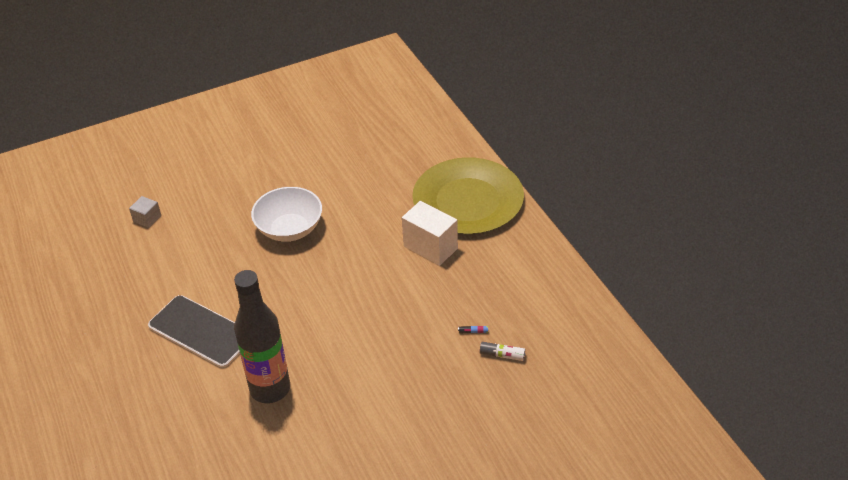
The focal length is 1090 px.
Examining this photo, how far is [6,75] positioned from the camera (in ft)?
10.667

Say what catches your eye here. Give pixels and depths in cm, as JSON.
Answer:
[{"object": "bowl", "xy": [287, 213], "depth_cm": 182.8}, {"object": "cube", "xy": [145, 212], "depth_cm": 179.9}]

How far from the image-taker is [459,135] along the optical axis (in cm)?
196.3

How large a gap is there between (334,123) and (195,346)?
55.4cm

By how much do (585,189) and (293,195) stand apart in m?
1.178

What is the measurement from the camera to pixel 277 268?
1747 mm

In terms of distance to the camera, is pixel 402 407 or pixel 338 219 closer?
pixel 402 407

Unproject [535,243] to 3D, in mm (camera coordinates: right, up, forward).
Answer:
(180, -6, 1766)

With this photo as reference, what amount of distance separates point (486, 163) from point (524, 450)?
22.70 inches

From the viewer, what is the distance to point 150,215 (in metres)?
1.812

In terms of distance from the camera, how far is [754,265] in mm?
2609

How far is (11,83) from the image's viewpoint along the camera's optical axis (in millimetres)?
3223

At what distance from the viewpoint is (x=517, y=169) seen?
287.9 centimetres

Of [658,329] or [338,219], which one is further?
[658,329]

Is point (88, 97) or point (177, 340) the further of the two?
point (88, 97)

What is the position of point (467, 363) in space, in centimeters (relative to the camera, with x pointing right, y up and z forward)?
(6.4, -18.1, 159.9)

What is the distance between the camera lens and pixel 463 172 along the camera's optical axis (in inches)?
74.01

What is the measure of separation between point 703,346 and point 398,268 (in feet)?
3.241
